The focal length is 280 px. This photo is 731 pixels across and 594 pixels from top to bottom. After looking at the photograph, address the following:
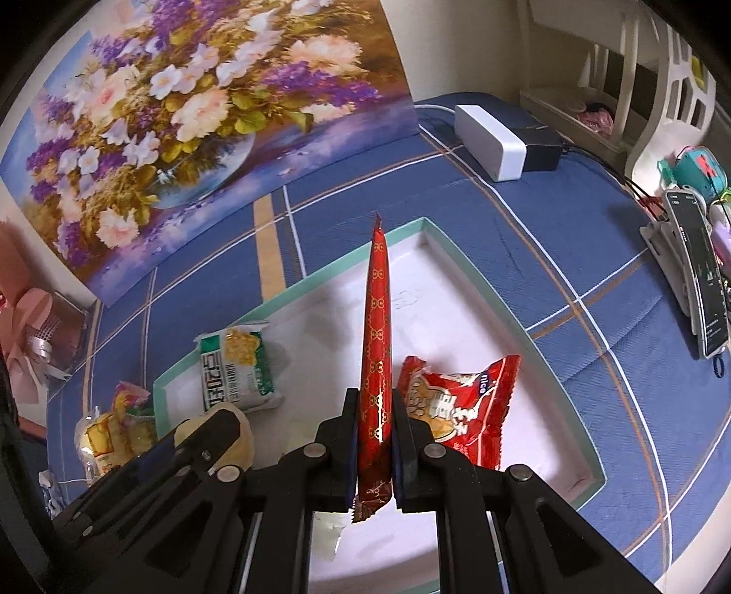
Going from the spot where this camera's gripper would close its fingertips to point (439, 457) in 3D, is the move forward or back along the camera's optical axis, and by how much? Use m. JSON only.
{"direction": "back", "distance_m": 0.058}

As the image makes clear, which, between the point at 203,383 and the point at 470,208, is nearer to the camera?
the point at 203,383

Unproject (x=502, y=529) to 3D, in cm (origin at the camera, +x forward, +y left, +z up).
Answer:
(5.4, -3.5, -5.6)

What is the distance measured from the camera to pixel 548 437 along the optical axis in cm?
14.8

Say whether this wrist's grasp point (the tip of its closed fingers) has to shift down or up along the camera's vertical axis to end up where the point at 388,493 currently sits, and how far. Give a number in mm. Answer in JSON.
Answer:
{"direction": "down", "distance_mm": 20}

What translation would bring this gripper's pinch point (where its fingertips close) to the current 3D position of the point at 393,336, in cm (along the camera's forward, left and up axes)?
(7.5, -1.6, 2.5)

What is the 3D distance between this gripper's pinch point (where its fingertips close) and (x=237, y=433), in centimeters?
8.2

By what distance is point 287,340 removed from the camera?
0.224m

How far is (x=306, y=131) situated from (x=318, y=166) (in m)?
0.052

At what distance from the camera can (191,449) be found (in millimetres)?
99

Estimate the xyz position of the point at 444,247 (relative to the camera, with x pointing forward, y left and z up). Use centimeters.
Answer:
(20.4, -5.7, 5.6)

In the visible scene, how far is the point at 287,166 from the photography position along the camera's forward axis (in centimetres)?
30.4

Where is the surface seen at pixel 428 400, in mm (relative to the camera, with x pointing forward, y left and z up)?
(134, -29, -39)

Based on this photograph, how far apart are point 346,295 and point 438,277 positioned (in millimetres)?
75

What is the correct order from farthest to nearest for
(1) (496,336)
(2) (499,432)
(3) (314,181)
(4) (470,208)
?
1. (3) (314,181)
2. (4) (470,208)
3. (1) (496,336)
4. (2) (499,432)

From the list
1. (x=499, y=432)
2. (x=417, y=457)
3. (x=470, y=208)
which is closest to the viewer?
(x=417, y=457)

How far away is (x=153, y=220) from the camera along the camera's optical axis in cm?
28.5

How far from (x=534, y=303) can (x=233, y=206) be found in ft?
1.196

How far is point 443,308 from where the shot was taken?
204 mm

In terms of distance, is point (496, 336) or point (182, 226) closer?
point (496, 336)

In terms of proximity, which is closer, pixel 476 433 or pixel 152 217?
pixel 476 433

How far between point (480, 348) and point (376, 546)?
15.7 centimetres

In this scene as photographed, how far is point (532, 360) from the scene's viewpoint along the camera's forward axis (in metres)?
0.157

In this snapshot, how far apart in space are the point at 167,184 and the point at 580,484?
511 millimetres

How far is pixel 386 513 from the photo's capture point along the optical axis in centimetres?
15.4

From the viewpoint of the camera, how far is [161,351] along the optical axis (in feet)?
0.863

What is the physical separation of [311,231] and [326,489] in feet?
0.833
